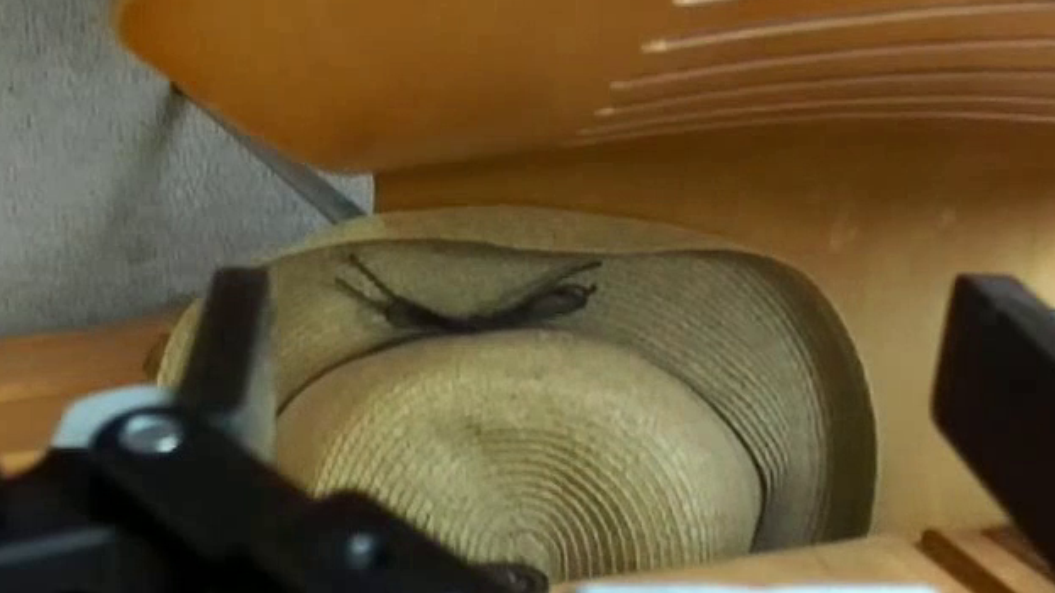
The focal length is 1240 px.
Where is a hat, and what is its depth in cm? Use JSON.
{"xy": [573, 376], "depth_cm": 47.1}
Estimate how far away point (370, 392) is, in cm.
48.6
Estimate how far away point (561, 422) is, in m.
0.47
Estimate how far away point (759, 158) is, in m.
0.55
